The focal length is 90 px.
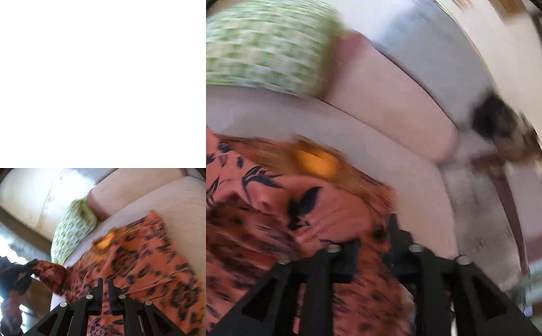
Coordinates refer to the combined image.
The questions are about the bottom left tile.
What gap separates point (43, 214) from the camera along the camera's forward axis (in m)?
0.843

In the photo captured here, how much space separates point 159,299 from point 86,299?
124mm

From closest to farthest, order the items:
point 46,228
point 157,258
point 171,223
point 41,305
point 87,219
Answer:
point 157,258
point 171,223
point 87,219
point 41,305
point 46,228

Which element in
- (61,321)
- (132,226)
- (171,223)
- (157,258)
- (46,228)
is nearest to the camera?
(61,321)

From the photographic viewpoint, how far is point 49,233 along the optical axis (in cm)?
111.0

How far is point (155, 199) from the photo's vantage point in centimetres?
25.2

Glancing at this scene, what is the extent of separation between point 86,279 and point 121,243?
0.154 meters

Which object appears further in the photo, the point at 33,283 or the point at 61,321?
the point at 33,283

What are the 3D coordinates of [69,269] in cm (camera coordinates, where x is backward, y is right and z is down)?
(-42.6, -18.0, 9.1)

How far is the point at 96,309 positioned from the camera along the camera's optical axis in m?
0.058

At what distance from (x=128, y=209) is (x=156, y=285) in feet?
1.205

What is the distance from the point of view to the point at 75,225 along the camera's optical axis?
474 millimetres

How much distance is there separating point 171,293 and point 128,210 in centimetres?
38.3

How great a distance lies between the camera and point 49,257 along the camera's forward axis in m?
1.023

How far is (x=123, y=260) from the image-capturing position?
20.6 cm

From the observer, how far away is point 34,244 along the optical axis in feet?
2.940

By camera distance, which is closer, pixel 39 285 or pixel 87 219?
pixel 87 219

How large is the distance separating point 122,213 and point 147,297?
14.90 inches

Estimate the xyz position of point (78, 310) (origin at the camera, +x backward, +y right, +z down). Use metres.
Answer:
(-0.050, -0.018, 0.043)

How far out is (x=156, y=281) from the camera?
0.411 ft

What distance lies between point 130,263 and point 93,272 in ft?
0.389

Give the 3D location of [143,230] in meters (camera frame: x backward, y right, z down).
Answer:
(-0.215, 0.113, -0.062)

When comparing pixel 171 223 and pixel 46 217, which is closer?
pixel 171 223
